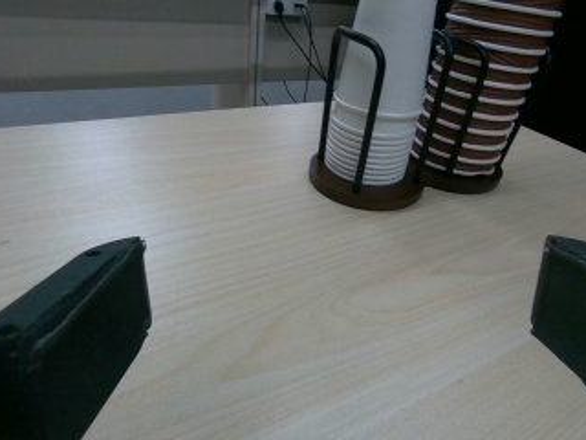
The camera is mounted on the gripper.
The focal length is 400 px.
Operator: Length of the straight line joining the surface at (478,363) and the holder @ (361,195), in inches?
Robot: 6.2 inches.
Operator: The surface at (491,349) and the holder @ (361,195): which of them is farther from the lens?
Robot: The holder @ (361,195).
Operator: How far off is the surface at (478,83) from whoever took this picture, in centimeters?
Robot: 31.4 centimeters.
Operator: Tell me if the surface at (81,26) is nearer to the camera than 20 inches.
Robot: Nope.
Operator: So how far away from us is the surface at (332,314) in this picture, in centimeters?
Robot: 23.2 centimeters.
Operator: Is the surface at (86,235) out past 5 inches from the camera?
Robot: Yep.
